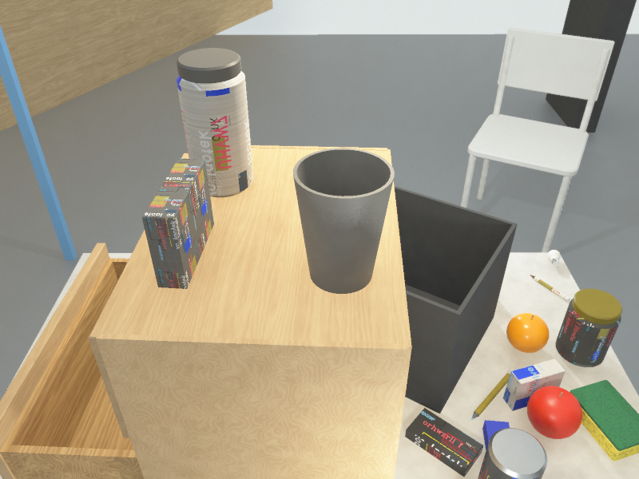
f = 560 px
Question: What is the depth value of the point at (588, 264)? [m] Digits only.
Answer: 2.455

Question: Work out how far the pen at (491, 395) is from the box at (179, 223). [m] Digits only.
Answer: 0.667

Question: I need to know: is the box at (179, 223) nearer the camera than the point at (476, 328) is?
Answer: Yes.

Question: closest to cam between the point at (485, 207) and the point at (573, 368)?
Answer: point at (573, 368)

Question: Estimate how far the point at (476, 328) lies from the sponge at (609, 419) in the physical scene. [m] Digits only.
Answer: 0.234

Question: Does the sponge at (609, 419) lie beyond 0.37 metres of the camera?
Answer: Yes.

